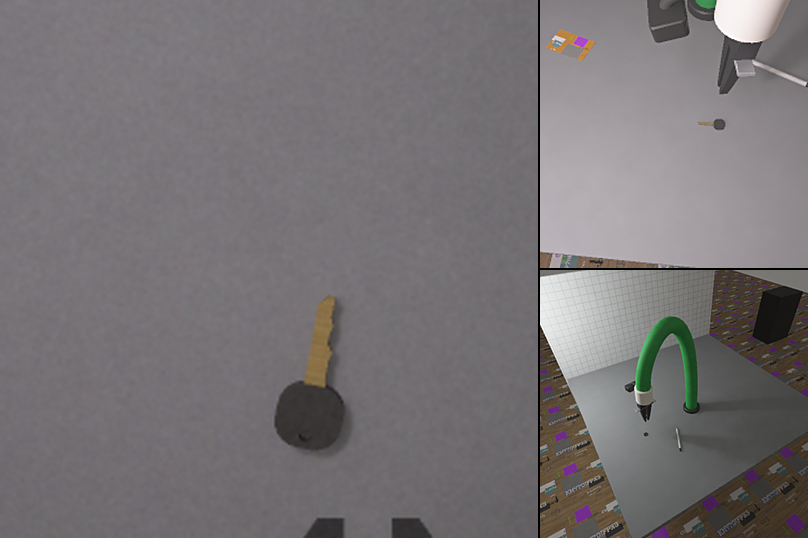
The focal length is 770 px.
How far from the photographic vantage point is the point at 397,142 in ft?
0.724

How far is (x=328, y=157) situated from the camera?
0.224 m

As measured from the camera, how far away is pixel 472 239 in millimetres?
222

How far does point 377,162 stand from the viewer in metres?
0.222

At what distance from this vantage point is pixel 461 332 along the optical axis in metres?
0.226

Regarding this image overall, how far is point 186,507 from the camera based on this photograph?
9.74 inches

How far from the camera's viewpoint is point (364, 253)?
0.227 m

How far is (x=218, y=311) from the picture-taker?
0.236 metres

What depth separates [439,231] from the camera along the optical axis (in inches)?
8.77
